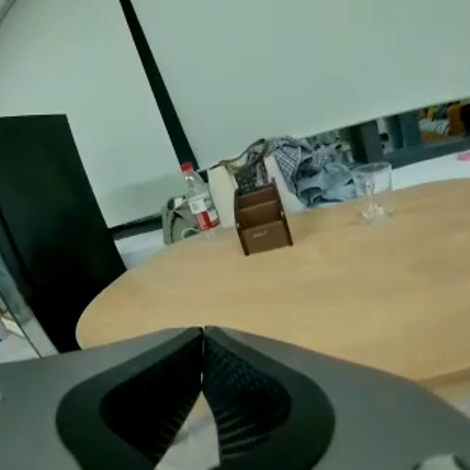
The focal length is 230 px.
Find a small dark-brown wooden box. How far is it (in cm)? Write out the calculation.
Pixel: (259, 218)
Endpoints: (235, 224), (282, 213)
Size in the image = sqrt((282 - 235)^2 + (224 - 213)^2) = 48 px
Physical size ≈ 9.7 cm
Distance = focal length * physical size / size in the image = 230 * 9.7 / 48 = 46.5 cm
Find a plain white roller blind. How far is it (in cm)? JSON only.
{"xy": [61, 53], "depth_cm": 110.9}
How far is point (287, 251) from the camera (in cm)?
41.7
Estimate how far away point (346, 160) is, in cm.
89.2
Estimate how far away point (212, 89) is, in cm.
95.8
